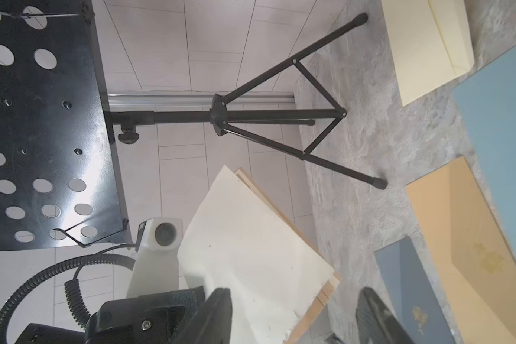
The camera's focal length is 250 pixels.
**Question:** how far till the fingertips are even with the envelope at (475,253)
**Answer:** 0.172 m.

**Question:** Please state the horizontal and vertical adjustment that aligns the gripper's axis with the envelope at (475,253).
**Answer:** Right by 0.233 m, down by 0.159 m.

